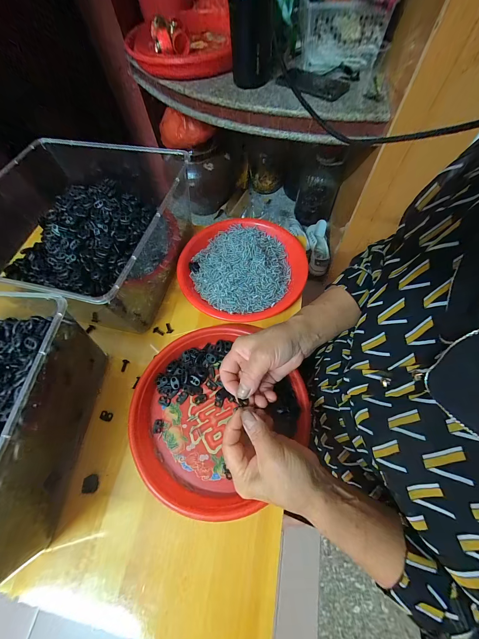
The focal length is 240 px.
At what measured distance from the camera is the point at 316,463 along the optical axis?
25.2cm

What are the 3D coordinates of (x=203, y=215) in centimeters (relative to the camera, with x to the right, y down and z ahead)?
(-17.7, -51.1, 120.1)

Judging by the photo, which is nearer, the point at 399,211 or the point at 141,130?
the point at 399,211

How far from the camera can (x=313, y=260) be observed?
98.0cm

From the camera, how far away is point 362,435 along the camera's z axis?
233 mm

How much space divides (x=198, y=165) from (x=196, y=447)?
101.3 cm

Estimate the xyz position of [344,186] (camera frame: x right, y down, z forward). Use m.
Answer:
(0.390, -0.492, 0.905)

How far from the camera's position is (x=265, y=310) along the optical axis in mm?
405

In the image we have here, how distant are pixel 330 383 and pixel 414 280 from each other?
18.3 centimetres

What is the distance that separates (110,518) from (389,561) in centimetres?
30.6

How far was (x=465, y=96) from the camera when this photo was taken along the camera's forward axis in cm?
47.2

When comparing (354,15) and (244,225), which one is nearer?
(244,225)

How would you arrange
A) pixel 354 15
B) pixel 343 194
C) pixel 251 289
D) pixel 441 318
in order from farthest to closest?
pixel 343 194
pixel 354 15
pixel 251 289
pixel 441 318

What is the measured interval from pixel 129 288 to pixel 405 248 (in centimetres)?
38.6

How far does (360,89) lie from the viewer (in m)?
0.606

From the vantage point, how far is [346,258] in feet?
2.907

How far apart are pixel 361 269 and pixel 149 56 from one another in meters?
0.746

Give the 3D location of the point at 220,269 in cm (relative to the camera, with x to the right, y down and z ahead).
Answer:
(-3.3, -8.9, 43.3)

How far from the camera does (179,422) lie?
347 mm

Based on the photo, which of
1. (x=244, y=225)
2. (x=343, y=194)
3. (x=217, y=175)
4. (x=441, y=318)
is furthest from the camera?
(x=217, y=175)

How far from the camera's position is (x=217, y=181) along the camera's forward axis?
1063 millimetres

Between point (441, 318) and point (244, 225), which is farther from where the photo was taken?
point (244, 225)

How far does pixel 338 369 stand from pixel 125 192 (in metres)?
0.506
